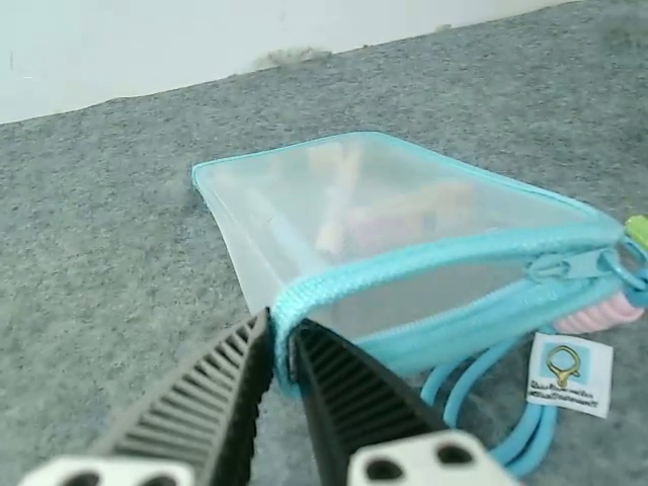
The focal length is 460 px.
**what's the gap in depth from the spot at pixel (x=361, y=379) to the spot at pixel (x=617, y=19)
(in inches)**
12.4 in.

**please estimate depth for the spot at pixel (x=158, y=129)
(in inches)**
15.2 in.

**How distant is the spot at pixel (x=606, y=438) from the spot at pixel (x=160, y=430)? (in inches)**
6.9 in.

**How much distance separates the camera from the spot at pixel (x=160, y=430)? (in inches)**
3.3 in.

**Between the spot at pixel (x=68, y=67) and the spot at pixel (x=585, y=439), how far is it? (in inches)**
17.9 in.

